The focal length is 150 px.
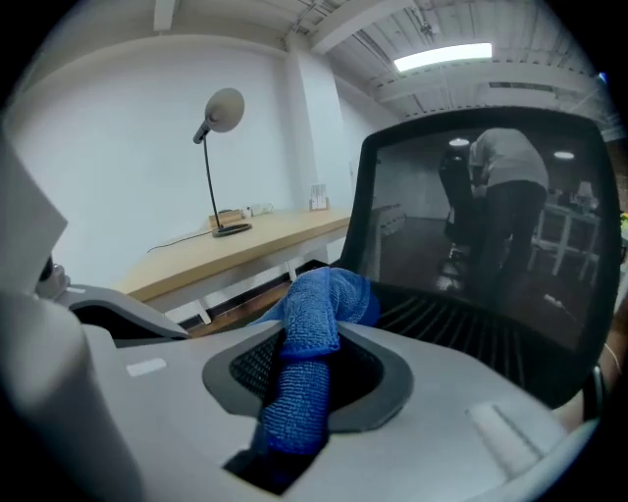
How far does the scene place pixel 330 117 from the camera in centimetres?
127.0

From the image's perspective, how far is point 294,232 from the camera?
1.177 feet

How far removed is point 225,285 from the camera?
291 mm

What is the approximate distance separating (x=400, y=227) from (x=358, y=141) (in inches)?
101.17

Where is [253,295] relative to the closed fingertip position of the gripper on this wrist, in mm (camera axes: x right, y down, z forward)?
(-579, 407, 1302)

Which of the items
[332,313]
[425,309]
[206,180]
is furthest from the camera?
[206,180]

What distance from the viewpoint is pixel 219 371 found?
0.043m

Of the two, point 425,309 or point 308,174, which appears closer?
point 425,309

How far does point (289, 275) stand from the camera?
1.603 meters

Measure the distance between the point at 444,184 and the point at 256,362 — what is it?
30.4cm

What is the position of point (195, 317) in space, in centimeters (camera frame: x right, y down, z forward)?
(-106.0, 61.5, 108.8)

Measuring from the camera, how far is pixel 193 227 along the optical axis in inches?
38.54

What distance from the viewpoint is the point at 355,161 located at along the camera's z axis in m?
1.856

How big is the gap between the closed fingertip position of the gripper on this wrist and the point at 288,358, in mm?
36

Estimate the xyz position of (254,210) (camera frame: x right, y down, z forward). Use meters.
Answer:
(-0.477, -0.332, 1.174)

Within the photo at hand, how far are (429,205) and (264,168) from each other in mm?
1410

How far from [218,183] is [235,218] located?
0.336 m

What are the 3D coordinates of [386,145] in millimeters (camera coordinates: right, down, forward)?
(155, -219, 255)

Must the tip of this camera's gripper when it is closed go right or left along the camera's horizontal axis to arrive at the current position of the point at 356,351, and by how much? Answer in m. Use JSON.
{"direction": "right", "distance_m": 0.031}

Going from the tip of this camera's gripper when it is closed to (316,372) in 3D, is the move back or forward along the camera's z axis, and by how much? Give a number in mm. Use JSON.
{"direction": "back", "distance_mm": 39}

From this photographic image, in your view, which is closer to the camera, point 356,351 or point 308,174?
point 356,351

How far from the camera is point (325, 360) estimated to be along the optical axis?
0.246ft

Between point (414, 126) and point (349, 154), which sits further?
point (349, 154)

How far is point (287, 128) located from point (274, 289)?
5.558ft

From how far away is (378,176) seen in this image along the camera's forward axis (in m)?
0.265

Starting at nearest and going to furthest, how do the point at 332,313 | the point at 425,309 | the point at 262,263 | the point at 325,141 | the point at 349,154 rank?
the point at 332,313 → the point at 425,309 → the point at 262,263 → the point at 325,141 → the point at 349,154

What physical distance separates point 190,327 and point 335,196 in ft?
6.351
